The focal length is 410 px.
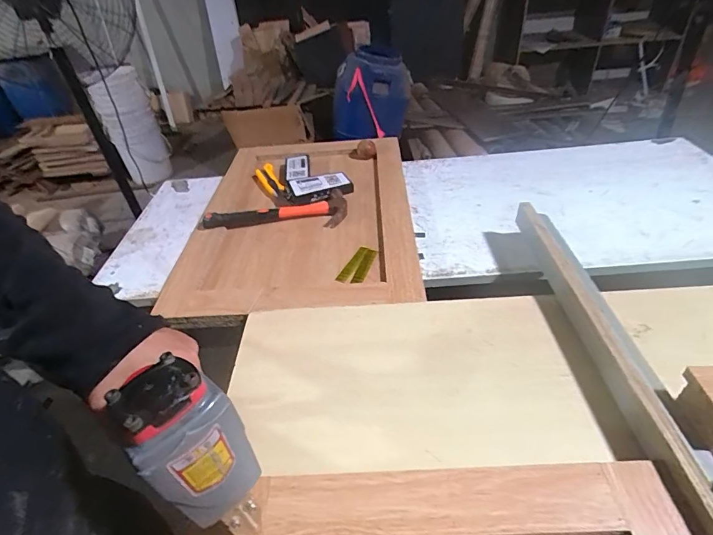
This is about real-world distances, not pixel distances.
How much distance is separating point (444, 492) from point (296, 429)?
0.163 m

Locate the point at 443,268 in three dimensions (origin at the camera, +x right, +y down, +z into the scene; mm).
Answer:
(141, 2, 664)

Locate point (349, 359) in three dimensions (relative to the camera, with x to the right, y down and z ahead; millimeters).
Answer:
(-9, 113, 507)

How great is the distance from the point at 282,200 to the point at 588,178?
0.623 meters

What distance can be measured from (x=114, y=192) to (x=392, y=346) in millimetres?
2534

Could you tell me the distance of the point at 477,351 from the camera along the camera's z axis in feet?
1.644

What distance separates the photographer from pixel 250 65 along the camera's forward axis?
98.26 inches

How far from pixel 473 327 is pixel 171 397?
0.388 metres

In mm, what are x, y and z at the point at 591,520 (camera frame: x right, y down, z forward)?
(187, 201, 328)

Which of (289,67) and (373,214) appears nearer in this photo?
(373,214)

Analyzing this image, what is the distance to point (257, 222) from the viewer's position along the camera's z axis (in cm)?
76.0

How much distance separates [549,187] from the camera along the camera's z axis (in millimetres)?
829

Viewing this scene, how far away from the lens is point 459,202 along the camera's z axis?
2.693 feet

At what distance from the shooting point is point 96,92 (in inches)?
71.90

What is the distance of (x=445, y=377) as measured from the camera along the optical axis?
472 mm

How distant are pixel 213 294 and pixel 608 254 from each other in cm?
62.4

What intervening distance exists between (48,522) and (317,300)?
38.4cm

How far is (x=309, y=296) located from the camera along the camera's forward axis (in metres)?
0.602

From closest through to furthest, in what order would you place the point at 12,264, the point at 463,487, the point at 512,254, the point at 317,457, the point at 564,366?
the point at 12,264 → the point at 463,487 → the point at 317,457 → the point at 564,366 → the point at 512,254

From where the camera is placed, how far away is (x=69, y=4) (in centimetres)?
117.6

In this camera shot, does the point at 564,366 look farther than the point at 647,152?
No

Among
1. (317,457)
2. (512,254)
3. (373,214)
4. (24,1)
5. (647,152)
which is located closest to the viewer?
(317,457)

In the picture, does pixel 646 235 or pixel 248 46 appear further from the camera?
pixel 248 46
